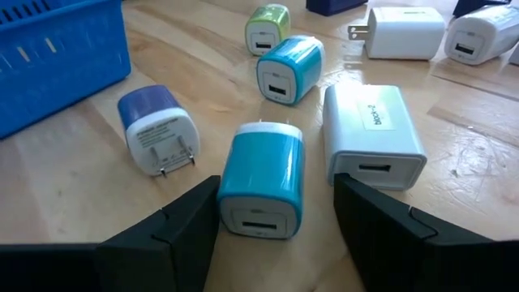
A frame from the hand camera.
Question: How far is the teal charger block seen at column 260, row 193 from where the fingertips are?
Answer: 0.030 metres

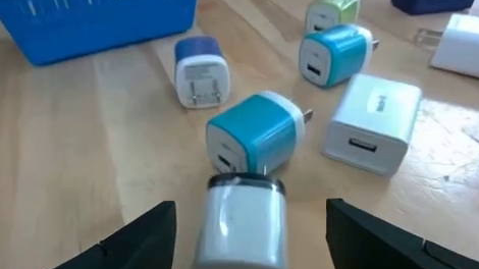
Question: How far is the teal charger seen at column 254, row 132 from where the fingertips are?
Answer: 0.040 metres

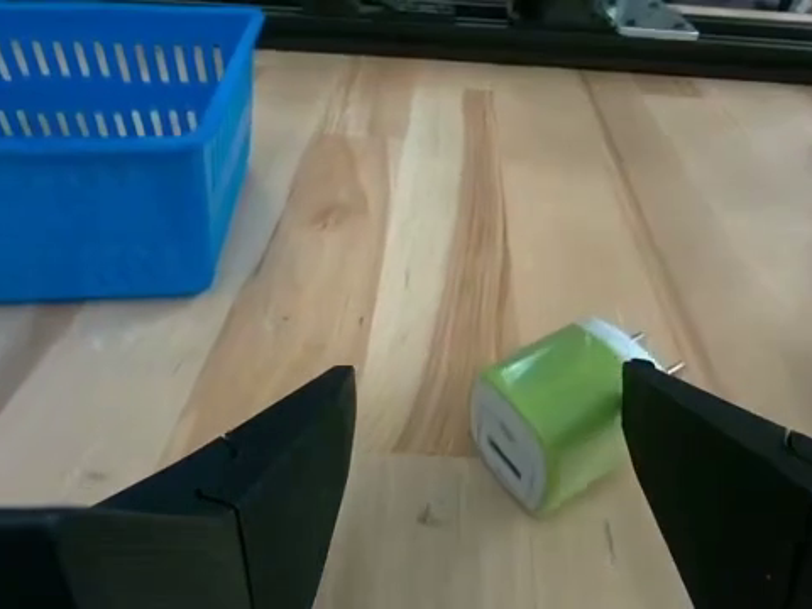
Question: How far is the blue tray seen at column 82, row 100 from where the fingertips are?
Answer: 0.208 metres

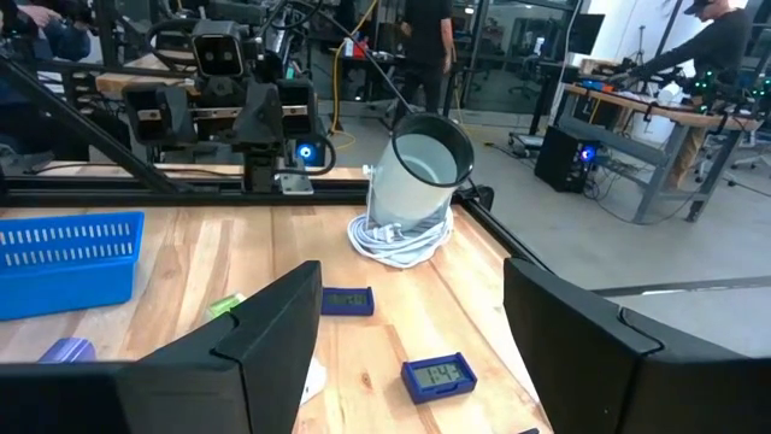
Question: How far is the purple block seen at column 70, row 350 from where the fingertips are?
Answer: 0.344 metres

